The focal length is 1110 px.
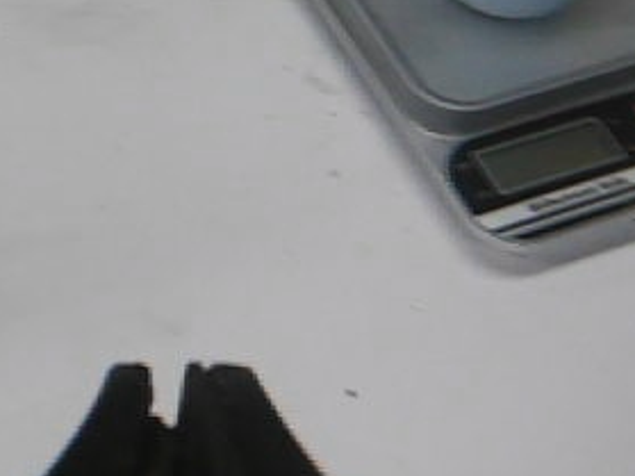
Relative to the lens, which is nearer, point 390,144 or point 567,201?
point 567,201

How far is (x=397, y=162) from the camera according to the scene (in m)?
0.453

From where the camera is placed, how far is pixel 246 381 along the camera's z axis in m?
0.119

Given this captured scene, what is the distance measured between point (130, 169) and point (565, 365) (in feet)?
0.584

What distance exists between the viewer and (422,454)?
0.381 metres

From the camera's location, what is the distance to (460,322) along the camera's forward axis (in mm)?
413

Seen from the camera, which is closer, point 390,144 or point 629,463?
point 629,463

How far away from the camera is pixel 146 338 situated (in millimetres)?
395

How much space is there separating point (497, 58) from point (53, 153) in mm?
179

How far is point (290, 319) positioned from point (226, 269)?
0.103 feet

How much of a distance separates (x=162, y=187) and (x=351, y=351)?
0.328 ft

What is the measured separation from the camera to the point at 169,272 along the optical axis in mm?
412

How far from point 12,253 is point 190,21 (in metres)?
0.142

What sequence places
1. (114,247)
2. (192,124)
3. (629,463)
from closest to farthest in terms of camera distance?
(629,463) < (114,247) < (192,124)

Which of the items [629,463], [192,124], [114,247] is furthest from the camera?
[192,124]

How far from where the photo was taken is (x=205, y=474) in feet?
0.339

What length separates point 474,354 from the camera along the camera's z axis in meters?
0.405

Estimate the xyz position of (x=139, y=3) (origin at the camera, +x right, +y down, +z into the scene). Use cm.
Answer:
(-8.0, -10.6, 49.4)

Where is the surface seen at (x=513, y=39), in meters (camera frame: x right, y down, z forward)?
(0.076, -0.078, 0.447)

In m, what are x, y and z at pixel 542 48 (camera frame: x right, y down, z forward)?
(0.087, -0.074, 0.446)

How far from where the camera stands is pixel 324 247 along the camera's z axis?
0.426 meters
